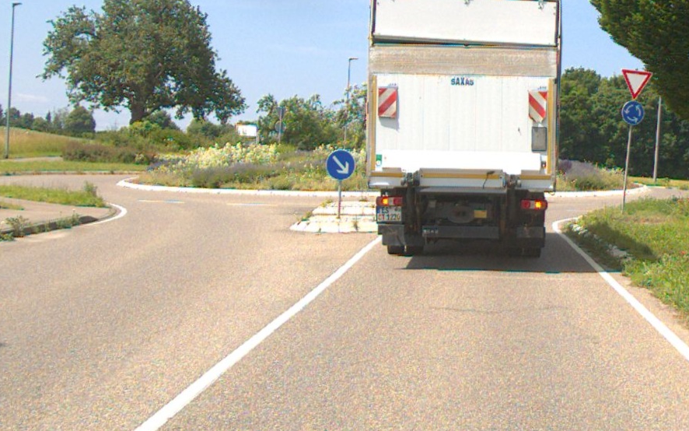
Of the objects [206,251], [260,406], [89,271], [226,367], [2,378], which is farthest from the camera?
[206,251]

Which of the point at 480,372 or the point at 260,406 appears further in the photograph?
the point at 480,372

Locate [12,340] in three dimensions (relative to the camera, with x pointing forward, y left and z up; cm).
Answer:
(1018, 255, -91)

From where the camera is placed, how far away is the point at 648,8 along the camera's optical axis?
3166cm

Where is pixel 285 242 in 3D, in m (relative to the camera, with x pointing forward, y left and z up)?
(21.86, 0.99, -0.43)

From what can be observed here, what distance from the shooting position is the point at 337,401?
780cm

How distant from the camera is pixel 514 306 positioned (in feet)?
42.1

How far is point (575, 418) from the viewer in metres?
7.29

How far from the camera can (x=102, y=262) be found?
17240mm

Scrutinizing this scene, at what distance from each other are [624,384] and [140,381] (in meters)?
3.19

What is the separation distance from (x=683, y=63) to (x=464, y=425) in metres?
26.8

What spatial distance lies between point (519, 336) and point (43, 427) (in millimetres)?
4691

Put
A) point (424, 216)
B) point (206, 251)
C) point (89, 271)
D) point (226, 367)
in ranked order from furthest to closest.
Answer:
point (206, 251) → point (424, 216) → point (89, 271) → point (226, 367)

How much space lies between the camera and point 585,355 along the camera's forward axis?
31.4 feet

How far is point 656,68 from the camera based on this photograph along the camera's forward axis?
3274 cm

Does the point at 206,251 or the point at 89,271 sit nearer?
the point at 89,271

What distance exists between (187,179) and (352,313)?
35.6m

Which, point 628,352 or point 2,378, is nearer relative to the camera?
point 2,378

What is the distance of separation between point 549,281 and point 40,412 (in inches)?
361

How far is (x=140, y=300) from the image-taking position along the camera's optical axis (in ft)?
42.4

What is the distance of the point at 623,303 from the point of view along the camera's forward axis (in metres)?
13.1

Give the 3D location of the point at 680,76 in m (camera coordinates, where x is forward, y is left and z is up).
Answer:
(32.24, -8.83, 3.48)

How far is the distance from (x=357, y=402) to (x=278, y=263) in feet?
32.8
